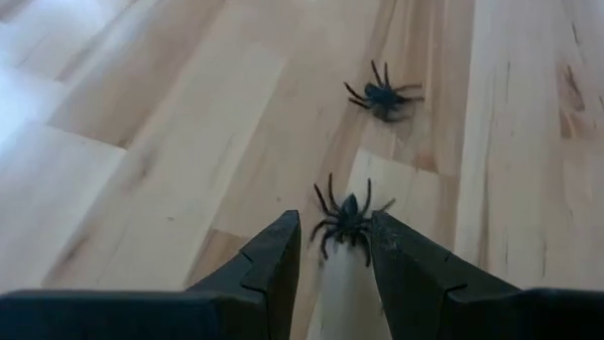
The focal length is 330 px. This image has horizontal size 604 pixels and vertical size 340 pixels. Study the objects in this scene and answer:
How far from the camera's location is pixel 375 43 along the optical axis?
167 mm

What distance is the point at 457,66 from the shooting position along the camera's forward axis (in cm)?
16.3

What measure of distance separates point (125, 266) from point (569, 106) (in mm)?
204

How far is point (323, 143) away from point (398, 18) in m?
0.094

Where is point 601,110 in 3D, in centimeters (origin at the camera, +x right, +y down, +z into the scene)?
(14.6, -2.9, 15.5)

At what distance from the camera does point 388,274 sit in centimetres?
8.7

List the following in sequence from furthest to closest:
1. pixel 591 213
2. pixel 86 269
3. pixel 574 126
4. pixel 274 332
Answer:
pixel 574 126 → pixel 591 213 → pixel 86 269 → pixel 274 332

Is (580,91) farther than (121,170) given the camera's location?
Yes

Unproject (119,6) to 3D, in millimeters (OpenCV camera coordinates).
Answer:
(-94, -85, 169)

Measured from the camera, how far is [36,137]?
13.1 cm

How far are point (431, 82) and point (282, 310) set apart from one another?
0.429 feet

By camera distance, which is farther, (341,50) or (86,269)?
(341,50)

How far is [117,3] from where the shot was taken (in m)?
0.170

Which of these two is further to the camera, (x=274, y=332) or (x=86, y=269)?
(x=86, y=269)

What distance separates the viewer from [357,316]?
106 mm

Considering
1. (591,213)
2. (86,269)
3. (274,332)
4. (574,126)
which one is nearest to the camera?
(274,332)

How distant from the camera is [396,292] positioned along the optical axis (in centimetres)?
8.2

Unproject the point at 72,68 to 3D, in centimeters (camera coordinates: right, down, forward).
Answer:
(-10.4, -4.6, 14.8)

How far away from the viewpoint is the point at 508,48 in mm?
172

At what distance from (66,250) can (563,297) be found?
13.3 cm

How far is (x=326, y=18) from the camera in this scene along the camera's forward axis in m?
0.174

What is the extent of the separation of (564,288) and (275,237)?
11.2 centimetres

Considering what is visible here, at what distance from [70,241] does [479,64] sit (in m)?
0.195
